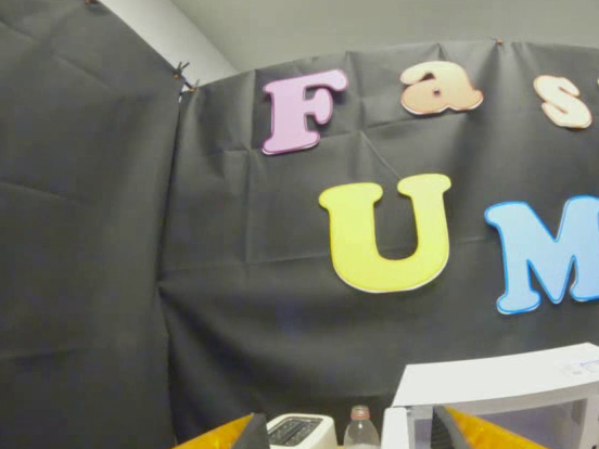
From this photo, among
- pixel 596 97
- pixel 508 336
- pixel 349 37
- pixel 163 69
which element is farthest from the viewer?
pixel 349 37

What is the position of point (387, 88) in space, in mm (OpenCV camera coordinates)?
(288, -544, 1094)

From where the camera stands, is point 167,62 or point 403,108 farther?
point 167,62

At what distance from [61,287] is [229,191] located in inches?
23.46

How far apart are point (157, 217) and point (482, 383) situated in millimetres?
1006

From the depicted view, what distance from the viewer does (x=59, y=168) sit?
73.0 cm

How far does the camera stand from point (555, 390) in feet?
1.140

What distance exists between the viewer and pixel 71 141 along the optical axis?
2.551ft

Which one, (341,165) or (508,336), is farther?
(341,165)

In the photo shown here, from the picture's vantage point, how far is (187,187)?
1116 millimetres

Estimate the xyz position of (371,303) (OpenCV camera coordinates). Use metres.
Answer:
(0.178, 0.222, 0.831)

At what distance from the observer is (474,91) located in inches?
38.82

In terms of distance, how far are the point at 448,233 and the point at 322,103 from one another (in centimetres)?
66.6

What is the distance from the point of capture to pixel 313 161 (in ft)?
3.422

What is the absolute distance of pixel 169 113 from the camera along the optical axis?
1215 mm

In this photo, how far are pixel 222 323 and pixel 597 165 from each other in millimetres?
1243

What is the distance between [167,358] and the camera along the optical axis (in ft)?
3.026

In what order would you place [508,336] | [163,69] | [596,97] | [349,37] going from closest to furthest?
[508,336]
[596,97]
[163,69]
[349,37]

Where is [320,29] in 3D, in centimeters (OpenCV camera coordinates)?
(10.7, -180.7, 241.5)

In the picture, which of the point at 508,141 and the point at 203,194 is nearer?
the point at 508,141

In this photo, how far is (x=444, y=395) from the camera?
17.72 inches

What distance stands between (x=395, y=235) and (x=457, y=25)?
7.649ft

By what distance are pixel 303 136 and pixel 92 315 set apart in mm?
862
